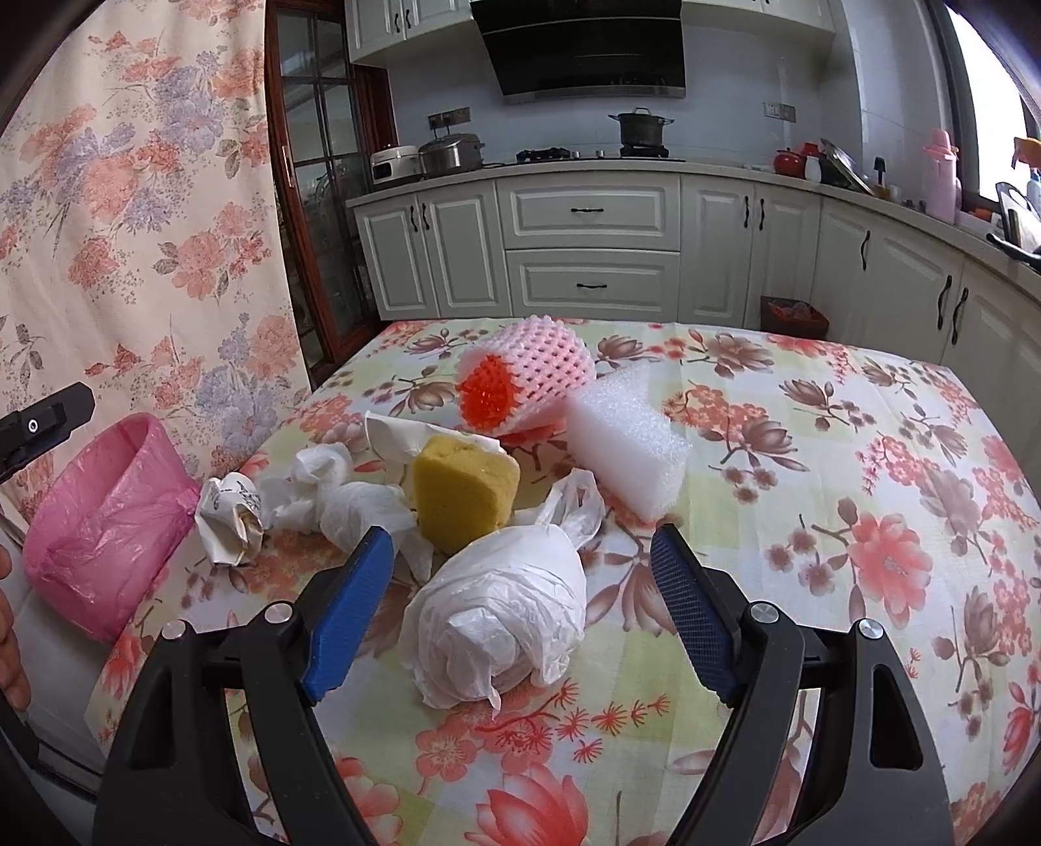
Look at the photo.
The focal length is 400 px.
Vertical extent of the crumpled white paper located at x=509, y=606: 0.076 m.
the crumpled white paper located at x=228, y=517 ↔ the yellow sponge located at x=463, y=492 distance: 0.161 m.
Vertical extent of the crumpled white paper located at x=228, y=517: 0.054 m.
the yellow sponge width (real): 0.051 m.
